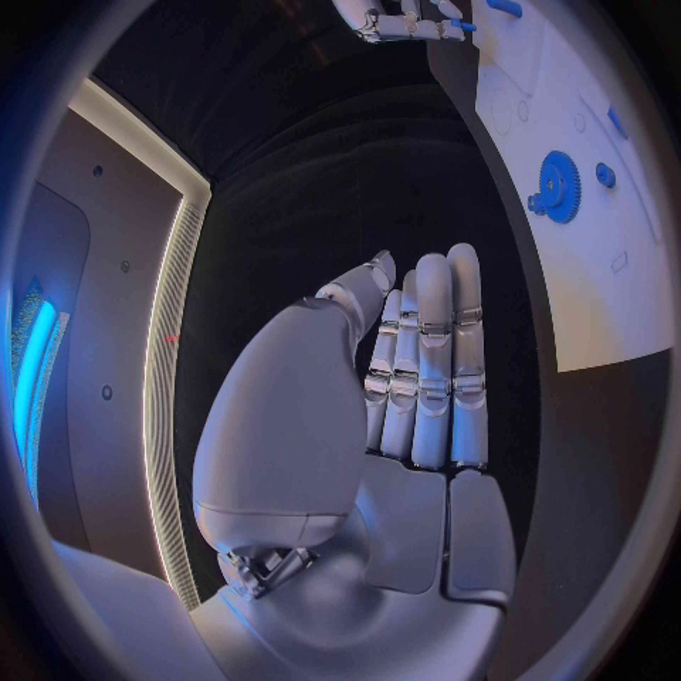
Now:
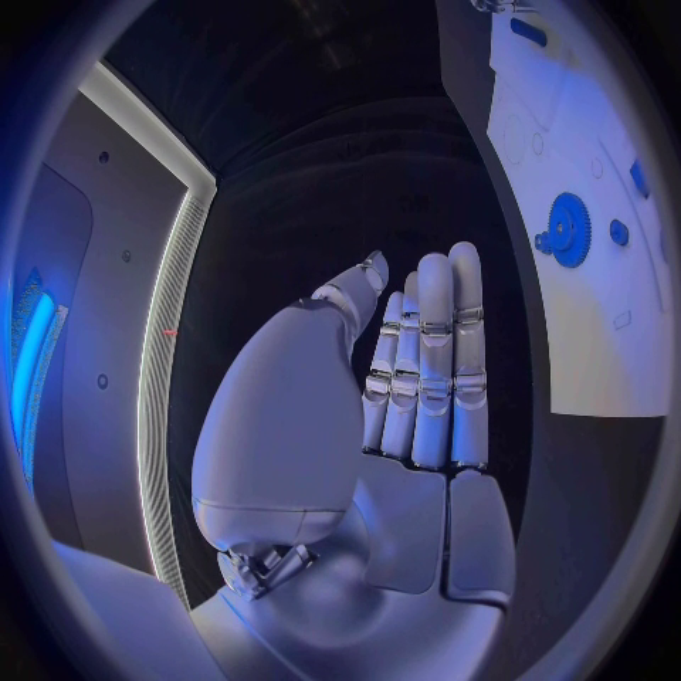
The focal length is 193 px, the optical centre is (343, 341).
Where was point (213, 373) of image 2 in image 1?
[216, 375]
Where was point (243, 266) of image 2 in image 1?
[241, 265]
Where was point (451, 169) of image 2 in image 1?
[444, 153]
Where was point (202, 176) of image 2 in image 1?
[196, 182]
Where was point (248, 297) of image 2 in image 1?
[248, 295]
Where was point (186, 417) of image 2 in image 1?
[191, 422]
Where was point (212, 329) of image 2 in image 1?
[213, 332]
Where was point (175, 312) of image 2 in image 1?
[176, 318]
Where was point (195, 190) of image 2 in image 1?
[190, 197]
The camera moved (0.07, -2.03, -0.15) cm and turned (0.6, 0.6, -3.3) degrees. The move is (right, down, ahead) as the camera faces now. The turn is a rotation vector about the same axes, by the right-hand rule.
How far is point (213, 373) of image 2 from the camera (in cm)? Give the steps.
Same point in image 1: (216, 375)
Lens distortion: too large to triangulate
Depth by eye: about 83.4 cm
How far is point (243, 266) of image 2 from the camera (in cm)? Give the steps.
Same point in image 1: (241, 265)
Lens distortion: too large to triangulate
Depth by eye: about 86.7 cm
